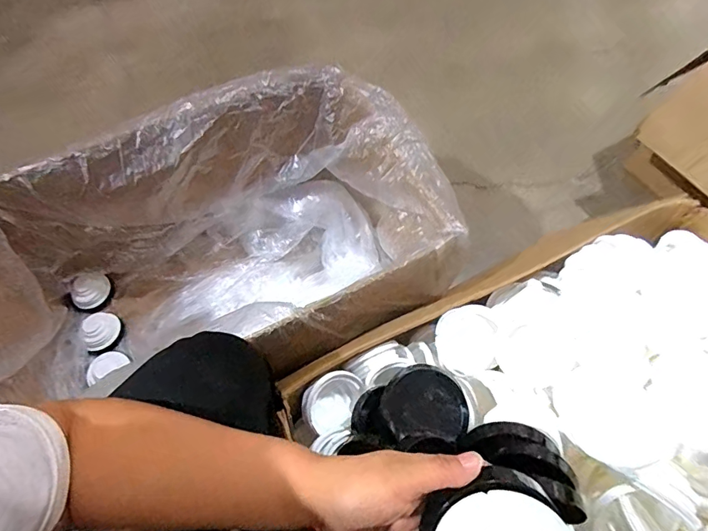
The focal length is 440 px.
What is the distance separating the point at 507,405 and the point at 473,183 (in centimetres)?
66.9

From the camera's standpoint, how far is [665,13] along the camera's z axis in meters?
1.375

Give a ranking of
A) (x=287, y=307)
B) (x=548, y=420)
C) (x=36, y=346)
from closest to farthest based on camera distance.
(x=548, y=420) < (x=287, y=307) < (x=36, y=346)

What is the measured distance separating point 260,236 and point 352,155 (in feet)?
0.920

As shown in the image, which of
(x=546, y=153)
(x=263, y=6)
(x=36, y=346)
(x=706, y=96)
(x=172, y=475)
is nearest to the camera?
(x=172, y=475)

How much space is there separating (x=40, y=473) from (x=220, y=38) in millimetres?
1254

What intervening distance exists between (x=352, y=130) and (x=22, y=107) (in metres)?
0.994

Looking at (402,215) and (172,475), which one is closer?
(172,475)

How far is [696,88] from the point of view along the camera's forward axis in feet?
2.809

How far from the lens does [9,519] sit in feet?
0.780

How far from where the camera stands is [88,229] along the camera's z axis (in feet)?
2.499

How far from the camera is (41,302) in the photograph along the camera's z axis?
67.3 centimetres

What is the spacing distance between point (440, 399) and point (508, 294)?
0.752 feet

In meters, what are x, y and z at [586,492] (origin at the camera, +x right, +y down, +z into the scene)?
(0.225, 0.223, 0.458)

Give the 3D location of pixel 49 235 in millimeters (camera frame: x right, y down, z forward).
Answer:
(-538, -53, 723)

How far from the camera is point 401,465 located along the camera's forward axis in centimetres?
28.3

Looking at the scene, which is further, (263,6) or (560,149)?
(263,6)

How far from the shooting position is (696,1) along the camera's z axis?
4.580 feet

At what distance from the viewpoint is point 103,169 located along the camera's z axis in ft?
2.159

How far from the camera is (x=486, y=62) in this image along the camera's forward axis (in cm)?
122.7

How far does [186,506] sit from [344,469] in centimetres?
12.0

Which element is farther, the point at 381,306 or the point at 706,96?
the point at 706,96

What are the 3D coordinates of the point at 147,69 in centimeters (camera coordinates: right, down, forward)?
(-57.2, -54.5, 116.1)
